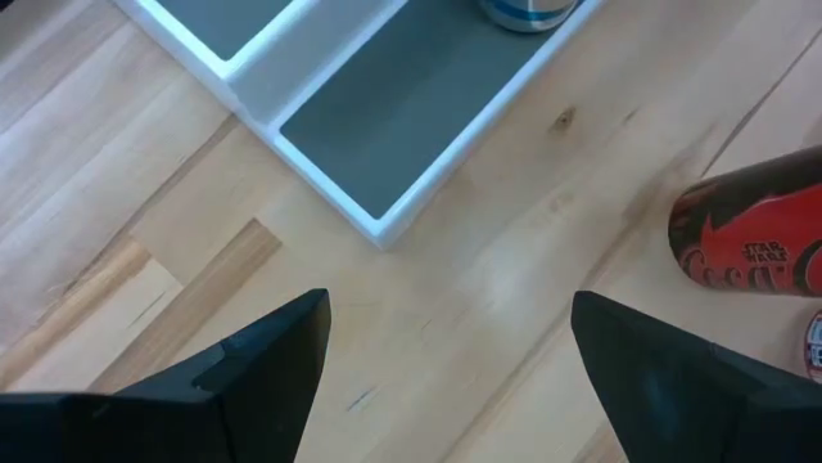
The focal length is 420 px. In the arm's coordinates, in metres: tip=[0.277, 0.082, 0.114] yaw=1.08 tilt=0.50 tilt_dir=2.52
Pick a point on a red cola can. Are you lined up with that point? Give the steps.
Red cola can: pixel (746, 216)
Spot straight below the gripper: (418, 302)
Error right in the image ≈ 0.140 m
Error up in the image ≈ 0.037 m
Image right, in the arm's axes = (cos(yaw), sin(yaw)) = (cos(1.08), sin(1.08)) = (0.471, 0.882)
Image up, in the arm's axes = (-sin(yaw), cos(yaw)) = (-0.882, 0.471)
Move = error right × image right + error up × image up = 0.140 × (0.471, 0.882) + 0.037 × (-0.882, 0.471) = (0.033, 0.141) m
Goal = tip + move = (0.277, 0.082) + (0.033, 0.141) = (0.310, 0.223) m
Distance to move = √(0.033² + 0.141²) = 0.145 m
Lined up (within 0.02 m)? 0.145 ≥ 0.02, so no
